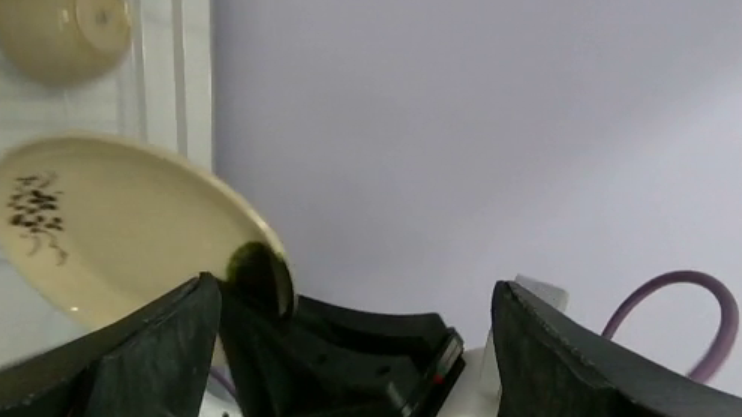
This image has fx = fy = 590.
From the small bowl located at (60,14), is the cream plate located at (104,219) down or up in the frame?
Down
Which way — left or right — should the gripper slide to line up with the cream plate located at (104,219)?
Left
Is the small bowl located at (60,14) right or left of the gripper's fingertips from this viewpoint?
Left
Looking at the cream plate located at (104,219), would the small bowl located at (60,14) have to come closer to the camera or go farther from it to end up there?
Closer
